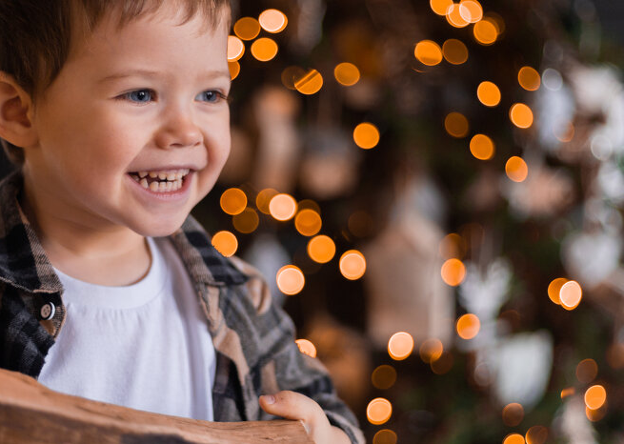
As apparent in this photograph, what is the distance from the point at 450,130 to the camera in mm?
1851

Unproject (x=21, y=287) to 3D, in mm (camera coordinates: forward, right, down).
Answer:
(755, -229, 51)

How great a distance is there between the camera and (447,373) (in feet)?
5.72

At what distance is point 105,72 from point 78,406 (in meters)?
0.25

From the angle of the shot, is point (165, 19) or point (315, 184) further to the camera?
point (315, 184)

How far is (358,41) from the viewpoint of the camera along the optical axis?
1.74 meters

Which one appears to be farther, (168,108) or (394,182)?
(394,182)

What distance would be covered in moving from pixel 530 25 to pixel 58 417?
1305 millimetres

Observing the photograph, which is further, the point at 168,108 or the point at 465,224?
the point at 465,224

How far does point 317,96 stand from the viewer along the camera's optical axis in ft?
5.70

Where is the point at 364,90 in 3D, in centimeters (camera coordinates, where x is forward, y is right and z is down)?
(172, 9, -23)

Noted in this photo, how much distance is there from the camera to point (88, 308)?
79 centimetres

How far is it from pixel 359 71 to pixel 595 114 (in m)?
0.43

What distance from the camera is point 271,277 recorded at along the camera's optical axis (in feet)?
5.72

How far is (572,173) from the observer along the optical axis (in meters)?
1.75

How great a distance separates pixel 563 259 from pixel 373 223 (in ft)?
1.15

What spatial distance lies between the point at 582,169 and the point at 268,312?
1.00 metres

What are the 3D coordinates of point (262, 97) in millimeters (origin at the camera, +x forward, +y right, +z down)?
(1683, -86, -216)

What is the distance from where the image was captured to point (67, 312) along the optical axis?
0.78 meters

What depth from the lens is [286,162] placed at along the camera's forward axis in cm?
170

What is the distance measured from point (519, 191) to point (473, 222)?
10 cm
